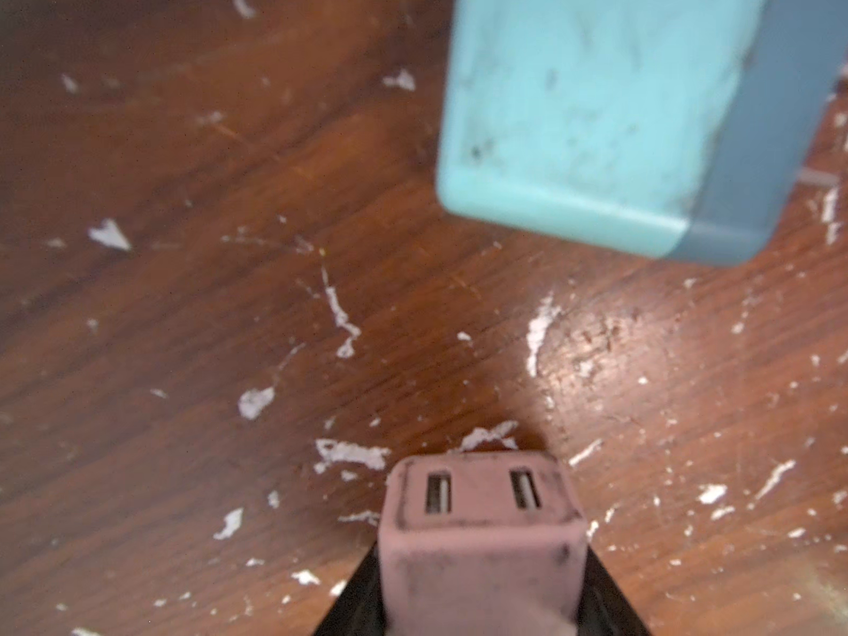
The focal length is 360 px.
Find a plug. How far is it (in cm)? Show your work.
Position in the image: (481, 498)
Opposite edges: (377, 543), (587, 543)
Apparent span = 587 - 377 = 210 px
True span: about 3.9 cm
Distance from the camera = focal length * true span / apparent span = 360 * 3.9 / 210 = 6.7 cm
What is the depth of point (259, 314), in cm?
7.0
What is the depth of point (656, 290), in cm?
7.9
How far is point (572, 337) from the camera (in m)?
0.080
